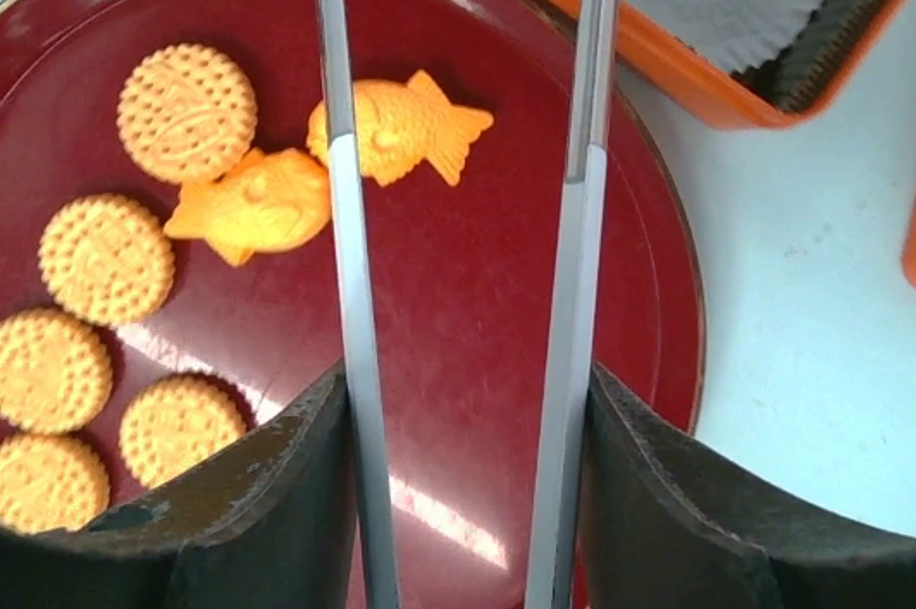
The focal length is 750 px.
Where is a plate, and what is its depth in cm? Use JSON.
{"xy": [6, 150], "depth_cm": 27.1}
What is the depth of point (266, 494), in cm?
8.2
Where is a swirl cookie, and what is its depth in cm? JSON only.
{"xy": [188, 100], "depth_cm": 25.6}
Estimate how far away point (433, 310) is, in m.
0.284
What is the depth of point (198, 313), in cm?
28.4
